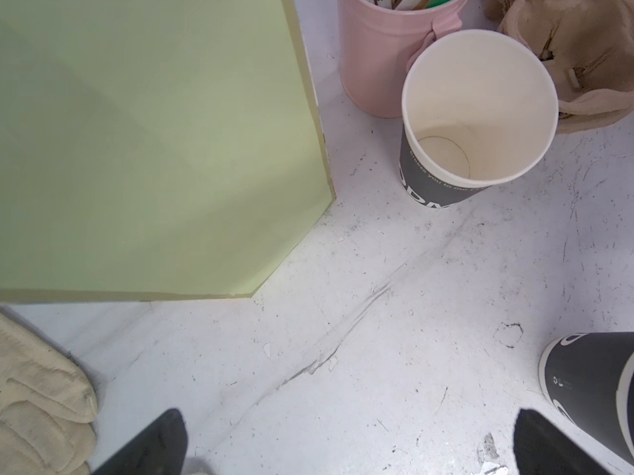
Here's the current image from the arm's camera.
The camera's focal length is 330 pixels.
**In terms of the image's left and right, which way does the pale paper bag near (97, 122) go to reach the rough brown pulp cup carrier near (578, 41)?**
Right.

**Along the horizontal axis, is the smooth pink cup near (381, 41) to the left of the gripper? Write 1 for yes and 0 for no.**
0

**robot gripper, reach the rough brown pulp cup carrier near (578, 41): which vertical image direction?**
Up.

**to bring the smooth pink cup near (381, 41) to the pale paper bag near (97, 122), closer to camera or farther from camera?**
Closer.

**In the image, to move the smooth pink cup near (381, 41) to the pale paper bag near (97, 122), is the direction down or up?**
Down.

